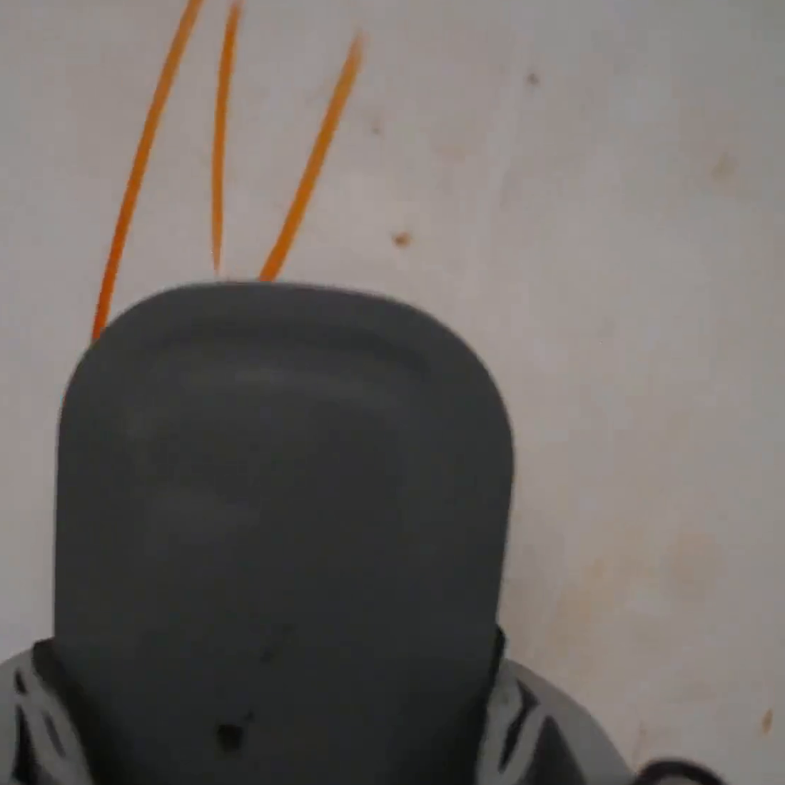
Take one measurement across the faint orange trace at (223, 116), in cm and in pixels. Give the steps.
Real size ≈ 3.9 cm
Endpoints: (212, 264), (232, 0)
Size in the image = sqrt((232 - 212)^2 + (264 - 0)^2) = 265 px
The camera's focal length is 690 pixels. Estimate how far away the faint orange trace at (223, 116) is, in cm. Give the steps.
Distance from the camera = focal length * real size / size in the image = 690 * 3.9 / 265 = 10.2 cm
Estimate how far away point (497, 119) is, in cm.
9.4
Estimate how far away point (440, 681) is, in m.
0.10
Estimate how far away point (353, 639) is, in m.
0.09
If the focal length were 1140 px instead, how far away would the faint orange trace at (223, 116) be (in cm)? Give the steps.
Distance from the camera = focal length * real size / size in the image = 1140 * 3.9 / 265 = 16.8 cm
